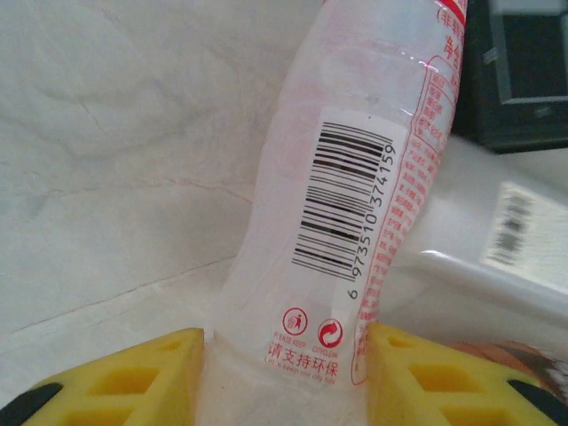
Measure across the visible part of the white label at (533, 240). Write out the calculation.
Real span ≈ 3.2 cm
Edge pixels: (521, 276), (548, 198)
Span in the image = sqrt((548 - 521)^2 + (276 - 198)^2) = 83 px
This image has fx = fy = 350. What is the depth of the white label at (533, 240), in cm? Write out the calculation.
Distance from the camera = focal length * real span / span in the image = 350 * 3.2 / 83 = 13.5 cm
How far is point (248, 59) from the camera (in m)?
0.168
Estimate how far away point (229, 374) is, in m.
0.081
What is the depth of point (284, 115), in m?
0.093
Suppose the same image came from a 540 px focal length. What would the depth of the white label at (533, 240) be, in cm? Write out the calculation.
Distance from the camera = focal length * real span / span in the image = 540 * 3.2 / 83 = 20.8 cm
